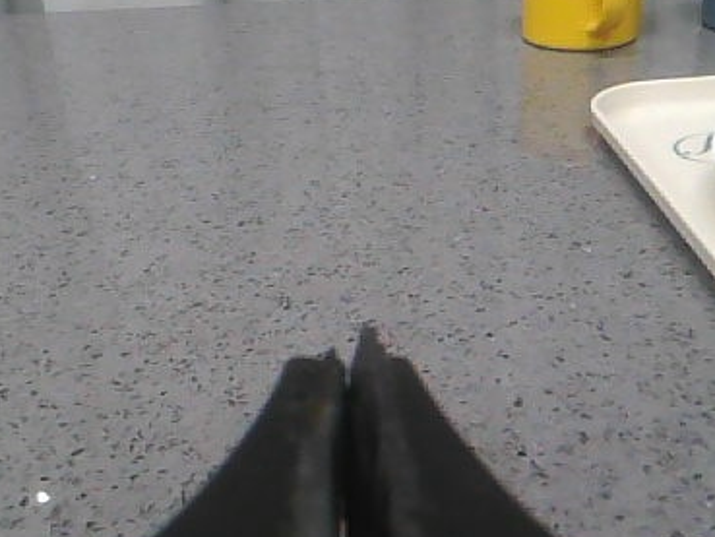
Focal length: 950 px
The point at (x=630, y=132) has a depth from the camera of 42 centimetres.
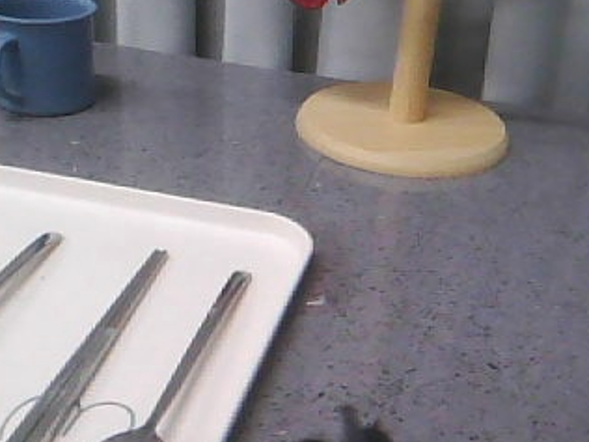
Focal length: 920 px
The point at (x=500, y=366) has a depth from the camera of 41 centimetres.
